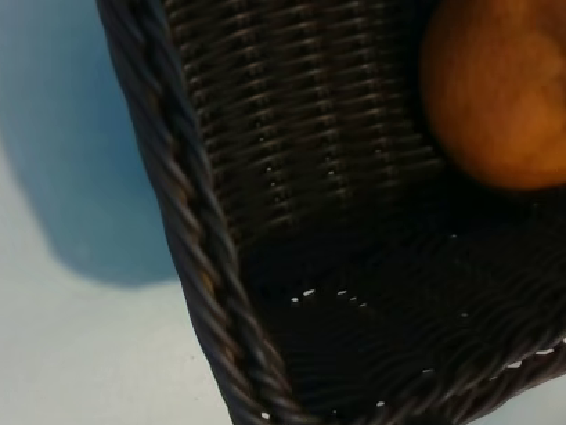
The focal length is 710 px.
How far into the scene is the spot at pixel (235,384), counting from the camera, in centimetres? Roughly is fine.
~16 centimetres.
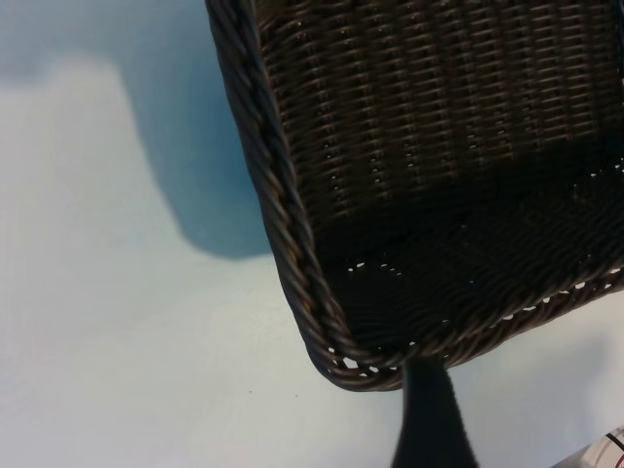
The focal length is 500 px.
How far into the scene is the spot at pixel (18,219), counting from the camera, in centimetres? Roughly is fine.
~17 centimetres.
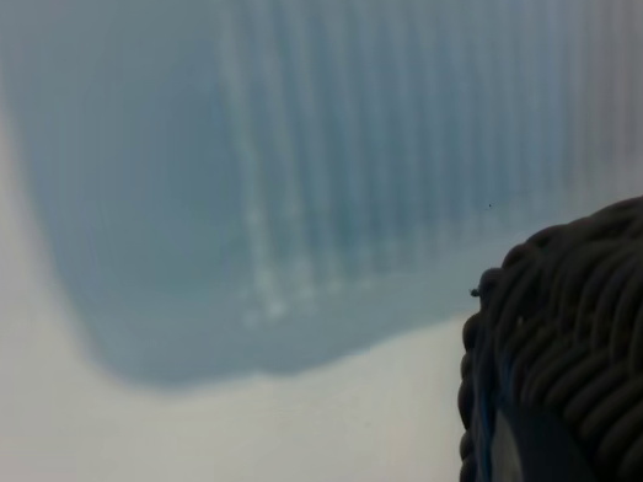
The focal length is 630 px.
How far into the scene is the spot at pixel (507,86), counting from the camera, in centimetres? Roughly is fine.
~19 centimetres.
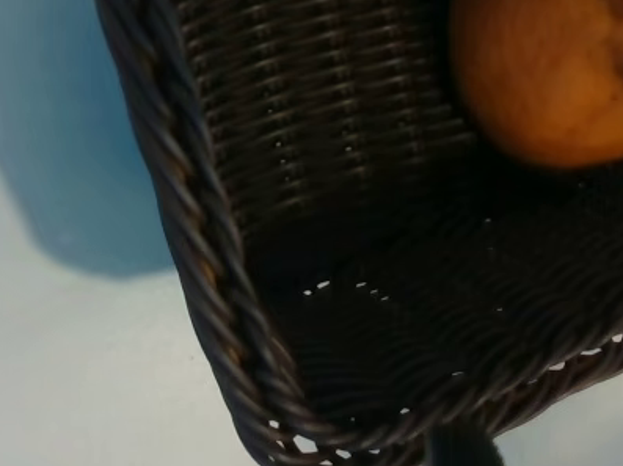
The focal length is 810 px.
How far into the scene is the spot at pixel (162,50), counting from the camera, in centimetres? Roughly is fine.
~14 centimetres.
